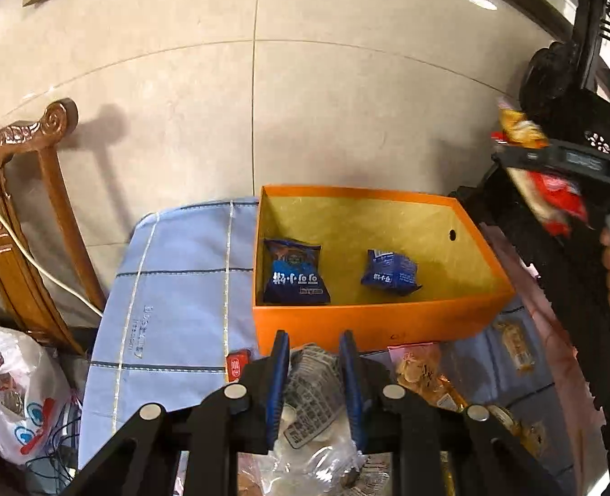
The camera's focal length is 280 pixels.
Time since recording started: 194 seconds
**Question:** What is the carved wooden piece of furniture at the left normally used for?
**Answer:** Sitting on

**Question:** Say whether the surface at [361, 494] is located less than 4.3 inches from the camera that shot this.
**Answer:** No

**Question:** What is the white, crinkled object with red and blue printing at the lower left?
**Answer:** A plastic bag

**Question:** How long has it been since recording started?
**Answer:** It has been 194 seconds since recording started.

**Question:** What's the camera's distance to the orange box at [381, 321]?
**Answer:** 11.5 inches

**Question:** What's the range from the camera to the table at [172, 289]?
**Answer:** 16.0 inches

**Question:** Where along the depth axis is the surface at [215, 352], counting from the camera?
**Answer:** 13.5 inches

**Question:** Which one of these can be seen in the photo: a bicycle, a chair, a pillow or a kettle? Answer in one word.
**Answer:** Chair

